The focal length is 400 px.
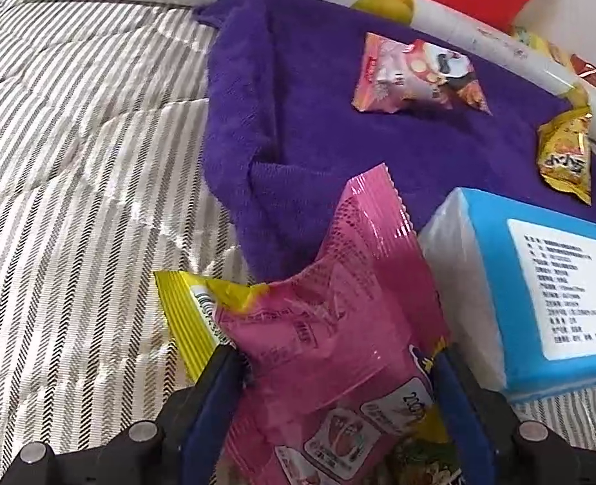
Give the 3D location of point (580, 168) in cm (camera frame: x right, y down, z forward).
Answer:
(24.1, -6.6, 27.3)

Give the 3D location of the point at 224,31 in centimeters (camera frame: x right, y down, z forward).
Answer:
(-4.6, -12.6, 21.2)

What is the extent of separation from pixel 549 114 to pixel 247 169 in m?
0.350

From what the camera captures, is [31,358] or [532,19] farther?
[532,19]

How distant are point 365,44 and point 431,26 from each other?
66mm

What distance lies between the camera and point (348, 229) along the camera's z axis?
0.415 feet

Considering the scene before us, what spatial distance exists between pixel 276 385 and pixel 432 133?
8.74 inches

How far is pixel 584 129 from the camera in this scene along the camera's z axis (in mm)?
268

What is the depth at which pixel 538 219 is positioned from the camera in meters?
0.159

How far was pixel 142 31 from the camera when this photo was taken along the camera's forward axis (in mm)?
251

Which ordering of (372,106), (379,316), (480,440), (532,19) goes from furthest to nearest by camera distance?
(532,19) → (372,106) → (379,316) → (480,440)

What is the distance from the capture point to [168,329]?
150mm

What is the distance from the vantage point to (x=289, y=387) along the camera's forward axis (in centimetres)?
11.1

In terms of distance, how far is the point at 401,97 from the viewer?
0.804 feet

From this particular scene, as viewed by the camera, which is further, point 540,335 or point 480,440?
point 540,335

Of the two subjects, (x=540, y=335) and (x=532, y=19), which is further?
(x=532, y=19)

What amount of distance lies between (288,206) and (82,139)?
12.6 cm

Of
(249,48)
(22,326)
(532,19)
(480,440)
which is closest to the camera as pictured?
(480,440)

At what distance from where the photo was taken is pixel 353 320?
11.1cm

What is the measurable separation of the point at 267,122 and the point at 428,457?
16.0cm

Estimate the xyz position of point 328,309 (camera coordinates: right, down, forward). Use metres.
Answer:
(0.009, 0.020, 0.116)

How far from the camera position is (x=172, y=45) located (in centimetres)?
25.2

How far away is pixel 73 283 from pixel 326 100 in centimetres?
18.7
